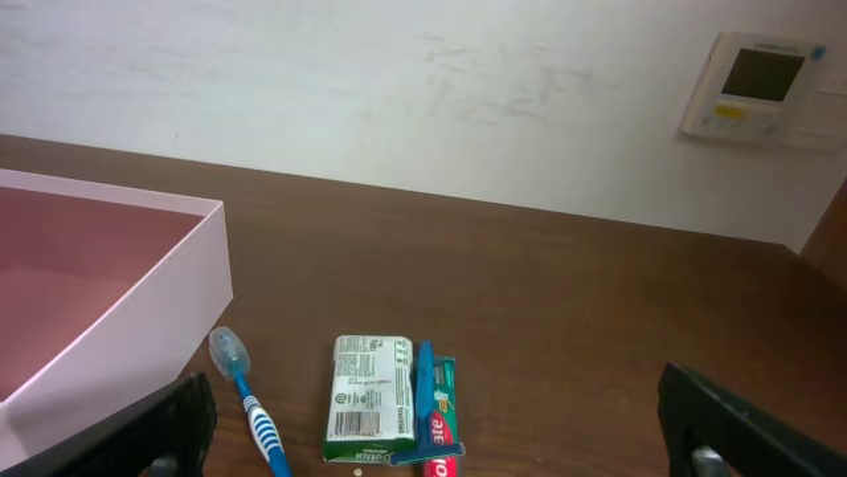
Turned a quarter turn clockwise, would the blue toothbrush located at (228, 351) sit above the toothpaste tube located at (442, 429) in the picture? Yes.
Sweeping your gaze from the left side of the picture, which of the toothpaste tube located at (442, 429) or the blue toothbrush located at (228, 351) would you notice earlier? The blue toothbrush.
